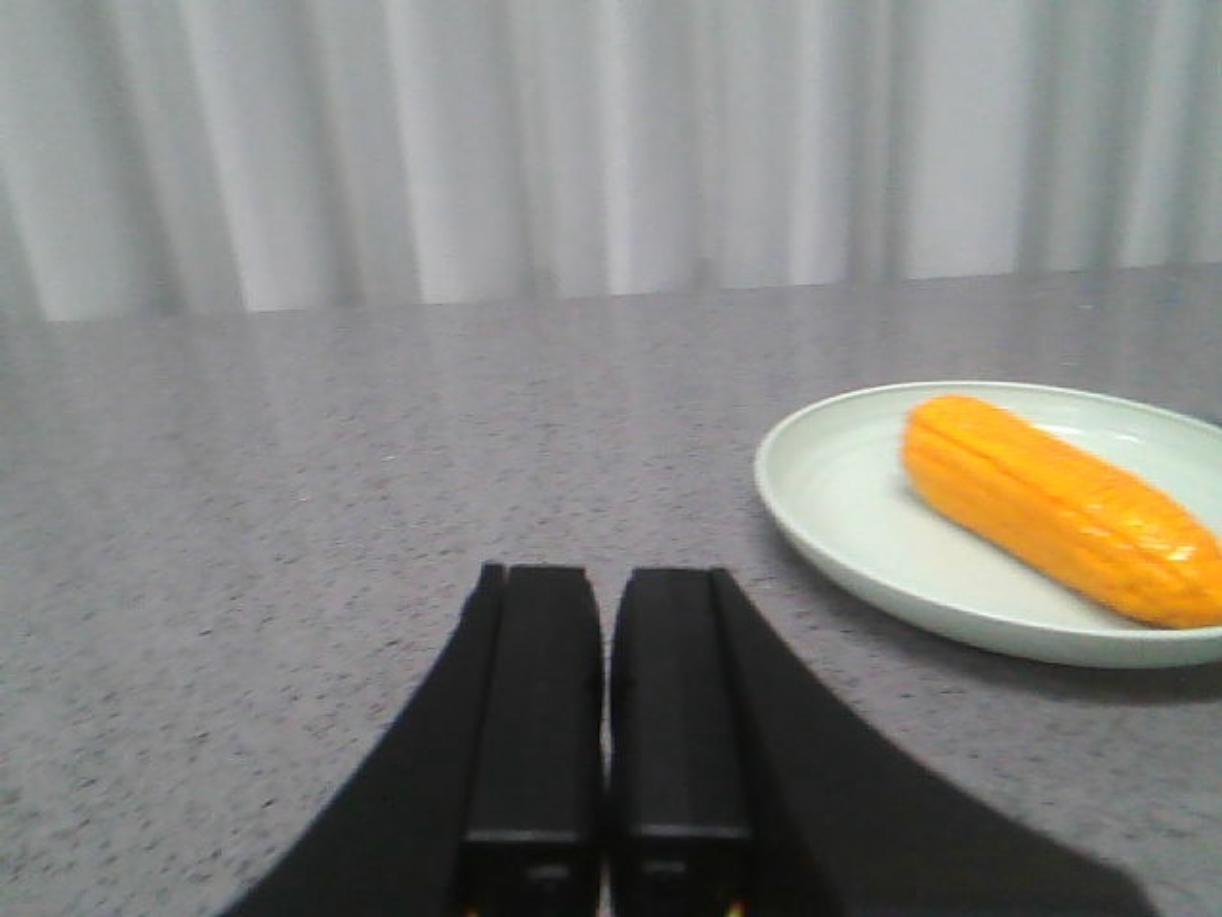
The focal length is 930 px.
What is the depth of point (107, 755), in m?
0.274
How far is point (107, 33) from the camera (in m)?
0.651
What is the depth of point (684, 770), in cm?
8.2
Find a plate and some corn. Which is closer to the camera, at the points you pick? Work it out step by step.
Plate: at (829, 476), depth ≈ 39.9 cm
Corn: at (1072, 514), depth ≈ 30.5 cm
Compare the depths: 30.5 < 39.9
Closer to the camera: corn
